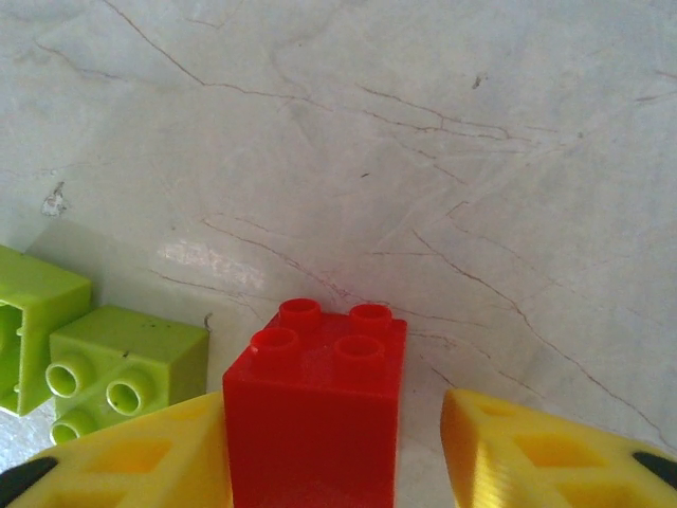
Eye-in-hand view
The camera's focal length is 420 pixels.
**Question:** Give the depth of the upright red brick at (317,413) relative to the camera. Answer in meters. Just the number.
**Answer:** 0.07

